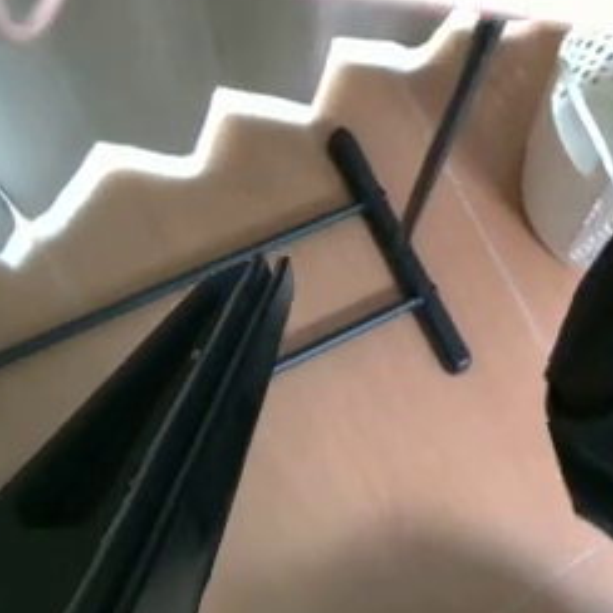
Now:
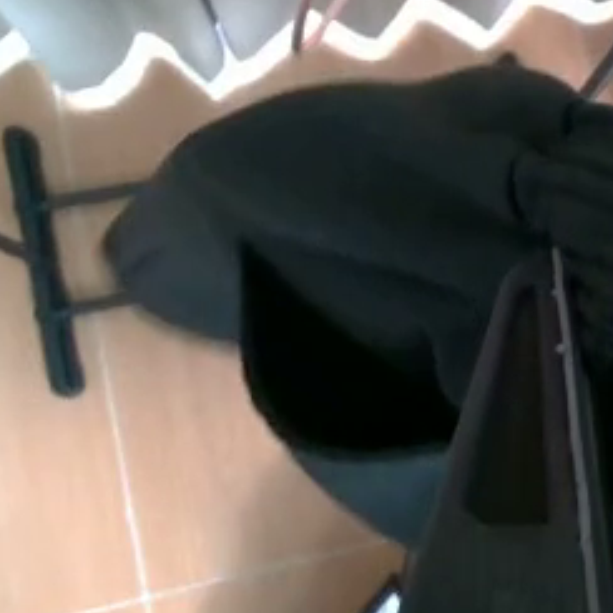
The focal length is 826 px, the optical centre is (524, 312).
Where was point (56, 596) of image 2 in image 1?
out of view
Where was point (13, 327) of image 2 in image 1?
out of view
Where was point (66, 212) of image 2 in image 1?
out of view
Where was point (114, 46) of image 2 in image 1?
out of view
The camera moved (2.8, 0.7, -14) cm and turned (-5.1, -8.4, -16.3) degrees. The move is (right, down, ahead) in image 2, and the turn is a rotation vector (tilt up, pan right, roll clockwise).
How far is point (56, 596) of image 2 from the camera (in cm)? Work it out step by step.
Same point in image 1: out of view, so can't triangulate
Estimated depth: about 114.7 cm
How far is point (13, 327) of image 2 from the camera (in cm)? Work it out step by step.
Same point in image 1: out of view, so can't triangulate
Estimated depth: about 119.8 cm
